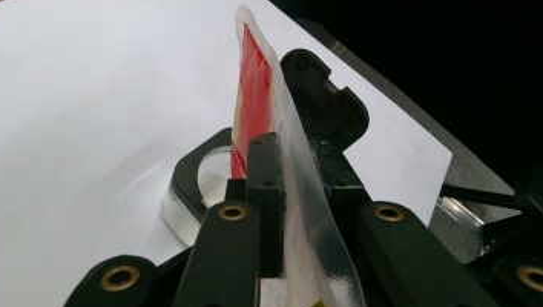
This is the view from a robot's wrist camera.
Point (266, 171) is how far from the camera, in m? The depth of point (266, 171) is 0.091 m.
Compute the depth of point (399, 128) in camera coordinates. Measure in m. Along the camera's viewing axis, point (399, 128) is 0.457 m out.
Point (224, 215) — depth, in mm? Point (224, 215) is at a depth of 75 mm.
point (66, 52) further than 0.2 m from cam Yep.
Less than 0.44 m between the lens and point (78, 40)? Yep.
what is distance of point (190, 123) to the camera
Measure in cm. Along the camera's viewing axis, point (190, 123) is 33.6 cm out.
